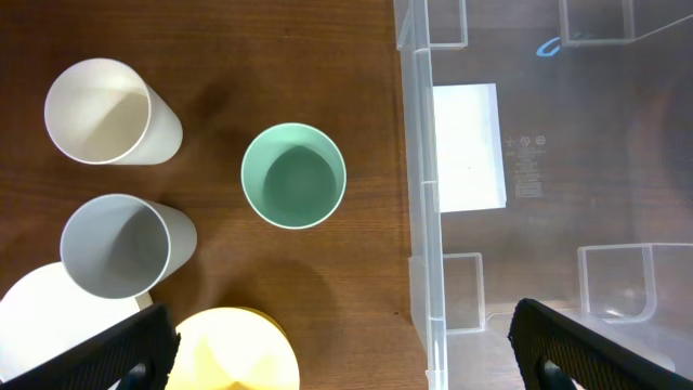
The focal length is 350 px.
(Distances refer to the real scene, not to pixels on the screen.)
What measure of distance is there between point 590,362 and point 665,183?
405 millimetres

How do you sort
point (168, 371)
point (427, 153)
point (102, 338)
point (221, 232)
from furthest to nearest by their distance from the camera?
point (221, 232) → point (427, 153) → point (168, 371) → point (102, 338)

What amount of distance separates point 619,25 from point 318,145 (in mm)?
341

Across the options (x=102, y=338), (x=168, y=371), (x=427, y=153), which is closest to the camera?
(x=102, y=338)

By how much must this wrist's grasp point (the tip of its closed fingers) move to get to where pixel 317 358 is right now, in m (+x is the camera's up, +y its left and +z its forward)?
(-0.121, 0.027, 0.240)

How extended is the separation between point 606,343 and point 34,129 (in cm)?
45.0

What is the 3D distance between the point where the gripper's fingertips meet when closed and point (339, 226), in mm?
246

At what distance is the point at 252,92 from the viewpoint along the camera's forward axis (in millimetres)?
344

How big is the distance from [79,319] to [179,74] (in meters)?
0.25

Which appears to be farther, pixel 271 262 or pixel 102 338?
pixel 271 262

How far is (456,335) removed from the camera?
340 mm

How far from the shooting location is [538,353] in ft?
0.27

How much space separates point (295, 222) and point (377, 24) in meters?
0.22

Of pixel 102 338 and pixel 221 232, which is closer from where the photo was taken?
pixel 102 338

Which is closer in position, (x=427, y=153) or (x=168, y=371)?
(x=168, y=371)

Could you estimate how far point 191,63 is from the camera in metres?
0.34

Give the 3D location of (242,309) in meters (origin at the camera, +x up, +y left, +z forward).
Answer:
(-0.093, 0.087, 0.290)

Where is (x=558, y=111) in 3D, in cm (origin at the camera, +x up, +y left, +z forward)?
(8.6, -21.3, 35.2)

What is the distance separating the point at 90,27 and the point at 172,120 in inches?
5.71

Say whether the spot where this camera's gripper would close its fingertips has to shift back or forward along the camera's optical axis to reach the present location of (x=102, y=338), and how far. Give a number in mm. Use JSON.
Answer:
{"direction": "back", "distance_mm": 24}

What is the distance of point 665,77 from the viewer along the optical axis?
14.23 inches

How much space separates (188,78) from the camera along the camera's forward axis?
342 mm

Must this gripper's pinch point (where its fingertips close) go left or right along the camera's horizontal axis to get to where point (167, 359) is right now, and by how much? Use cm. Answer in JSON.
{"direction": "left", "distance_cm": 4.6}

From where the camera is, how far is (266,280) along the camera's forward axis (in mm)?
336

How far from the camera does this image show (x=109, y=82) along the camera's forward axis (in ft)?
0.93

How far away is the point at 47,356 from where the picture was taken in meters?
0.31

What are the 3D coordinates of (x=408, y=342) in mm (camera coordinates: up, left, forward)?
(-142, -59, 339)
